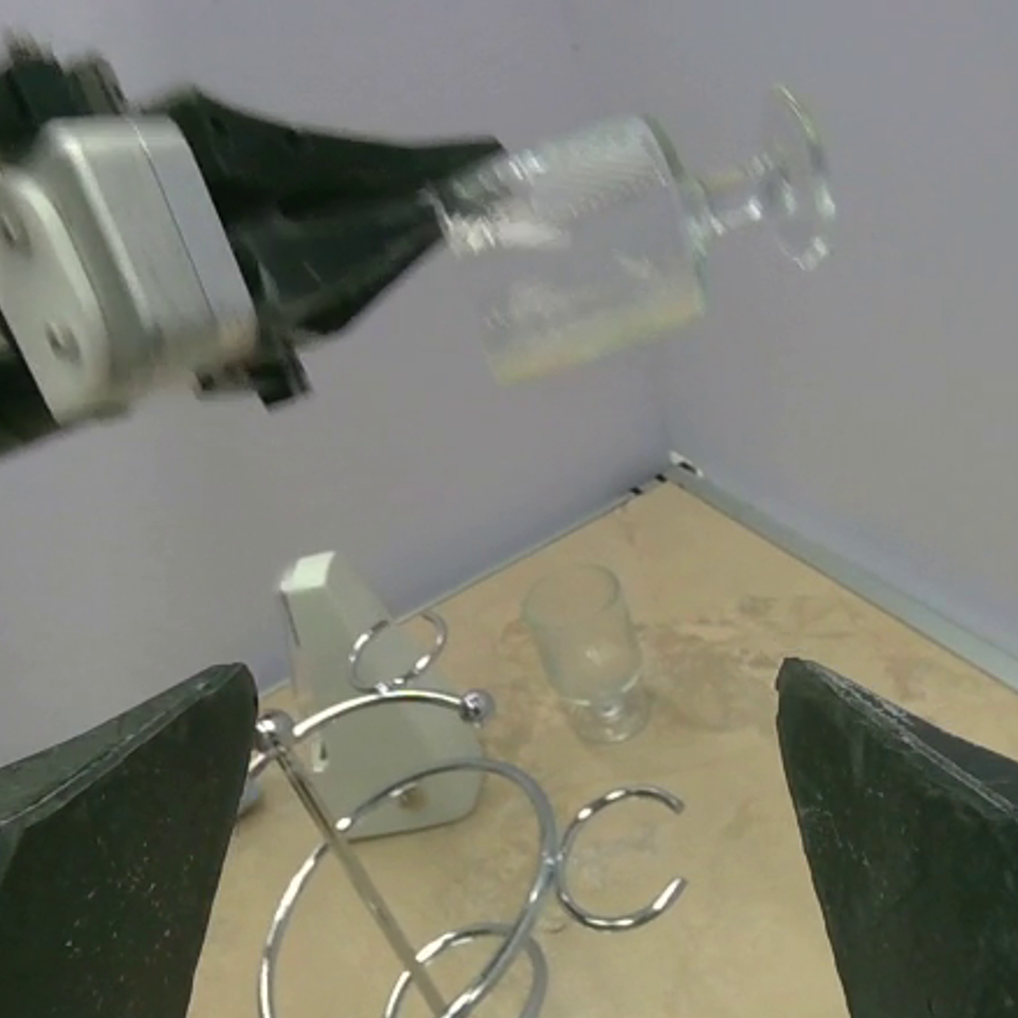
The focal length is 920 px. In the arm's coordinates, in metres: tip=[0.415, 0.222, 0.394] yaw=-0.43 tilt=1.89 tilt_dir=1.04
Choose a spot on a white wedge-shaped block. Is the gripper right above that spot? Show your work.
White wedge-shaped block: at (335, 640)
Going straight down, the gripper lands: below the image
Gap right in the image ≈ -0.171 m
Gap up in the image ≈ 0.337 m
Image right, in the arm's axes = (cos(yaw), sin(yaw)) = (cos(-0.43), sin(-0.43)) = (0.909, -0.417)
Image up, in the arm's axes = (-sin(yaw), cos(yaw)) = (0.417, 0.909)
Move = gap right × image right + gap up × image up = -0.171 × (0.909, -0.417) + 0.337 × (0.417, 0.909) = (-0.015, 0.378) m
New position = tip + move = (0.415, 0.222) + (-0.015, 0.378) = (0.400, 0.600) m
Length of the move = √((-0.015)² + 0.378²) = 0.378 m
Lined up (within 0.02 m)? 0.378 ≥ 0.02, so no
